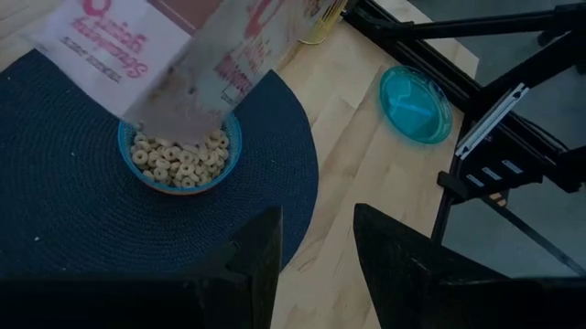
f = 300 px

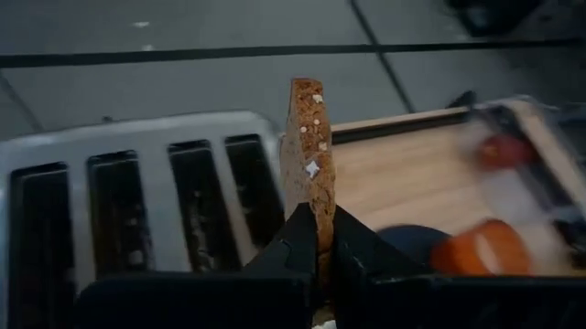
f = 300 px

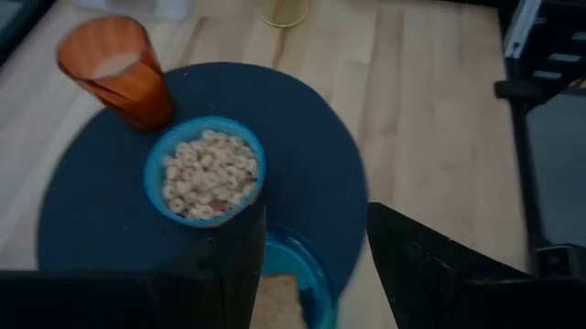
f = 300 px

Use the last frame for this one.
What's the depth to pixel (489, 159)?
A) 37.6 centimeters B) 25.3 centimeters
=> A
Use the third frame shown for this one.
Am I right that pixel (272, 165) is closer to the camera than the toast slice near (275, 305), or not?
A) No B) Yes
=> A
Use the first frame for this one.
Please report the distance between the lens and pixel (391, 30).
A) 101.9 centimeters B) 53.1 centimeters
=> B
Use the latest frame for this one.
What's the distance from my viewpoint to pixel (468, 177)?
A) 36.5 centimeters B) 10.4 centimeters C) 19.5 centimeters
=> A
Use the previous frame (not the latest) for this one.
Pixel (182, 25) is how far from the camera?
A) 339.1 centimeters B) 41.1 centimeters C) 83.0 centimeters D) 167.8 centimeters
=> D
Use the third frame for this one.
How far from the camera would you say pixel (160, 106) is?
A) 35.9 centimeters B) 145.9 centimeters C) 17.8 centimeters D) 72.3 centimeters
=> A
